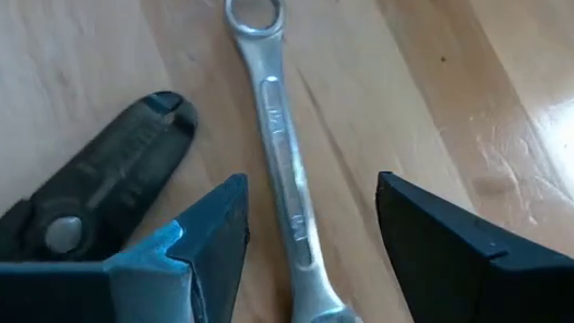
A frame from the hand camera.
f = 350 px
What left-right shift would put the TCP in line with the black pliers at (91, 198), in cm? left by 7
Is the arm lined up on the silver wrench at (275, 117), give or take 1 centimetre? No.
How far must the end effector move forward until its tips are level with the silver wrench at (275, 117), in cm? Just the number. 2
